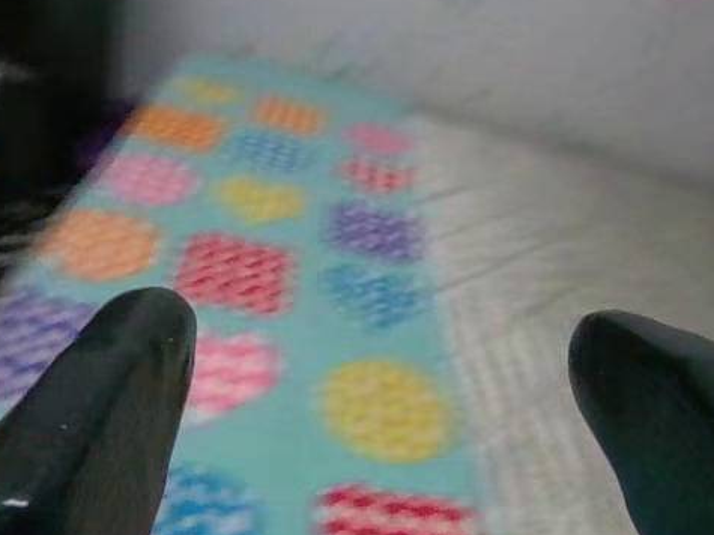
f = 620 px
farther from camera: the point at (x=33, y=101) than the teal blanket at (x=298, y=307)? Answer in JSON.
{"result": true}
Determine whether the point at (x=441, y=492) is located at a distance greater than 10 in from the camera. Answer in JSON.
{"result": true}
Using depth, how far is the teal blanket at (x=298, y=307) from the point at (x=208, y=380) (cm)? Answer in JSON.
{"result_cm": 15.7}
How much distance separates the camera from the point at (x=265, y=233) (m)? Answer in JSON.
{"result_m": 0.796}
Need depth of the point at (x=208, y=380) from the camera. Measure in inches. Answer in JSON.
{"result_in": 22.3}
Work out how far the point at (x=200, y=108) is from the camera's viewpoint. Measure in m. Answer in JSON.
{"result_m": 1.041}
